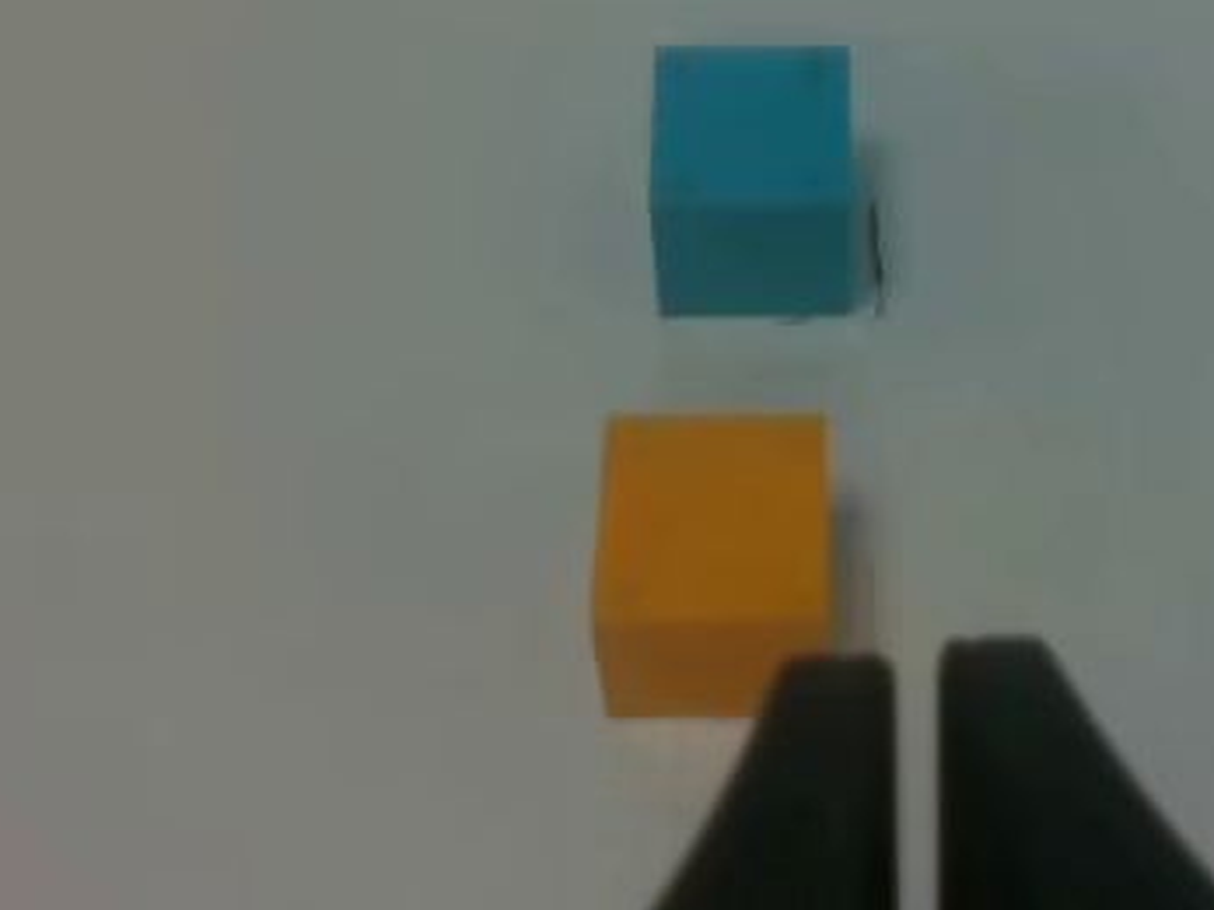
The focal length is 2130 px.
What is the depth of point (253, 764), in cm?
38.1
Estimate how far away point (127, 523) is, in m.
0.41
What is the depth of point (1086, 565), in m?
0.41
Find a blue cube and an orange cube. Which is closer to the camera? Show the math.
Blue cube: at (753, 180), depth ≈ 41.6 cm
Orange cube: at (715, 502), depth ≈ 37.2 cm
Depths: 37.2 < 41.6
Closer: orange cube
